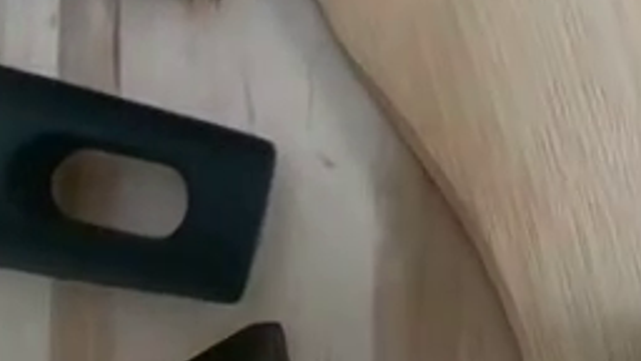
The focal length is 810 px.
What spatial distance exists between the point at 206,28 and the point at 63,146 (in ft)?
0.08

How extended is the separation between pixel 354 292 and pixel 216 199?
0.02 meters

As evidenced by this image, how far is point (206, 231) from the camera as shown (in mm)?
101

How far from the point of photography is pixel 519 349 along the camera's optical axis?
109mm

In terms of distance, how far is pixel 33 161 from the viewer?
0.10 metres

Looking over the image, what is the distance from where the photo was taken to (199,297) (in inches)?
4.06

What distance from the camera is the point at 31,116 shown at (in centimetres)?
9.7

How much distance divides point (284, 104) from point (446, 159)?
2.3 centimetres

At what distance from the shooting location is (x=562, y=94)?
0.11 meters

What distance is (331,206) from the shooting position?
111 mm

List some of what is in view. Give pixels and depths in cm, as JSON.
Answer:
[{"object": "slotted wooden spatula", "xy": [542, 88], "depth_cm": 10.7}]

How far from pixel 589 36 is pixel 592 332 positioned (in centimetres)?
4.0

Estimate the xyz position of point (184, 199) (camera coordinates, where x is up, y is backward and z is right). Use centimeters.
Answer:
(-0.3, -11.0, -1.8)

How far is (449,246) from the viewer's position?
11.0cm

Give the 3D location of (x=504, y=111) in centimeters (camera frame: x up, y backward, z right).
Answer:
(0.9, -10.7, 2.5)
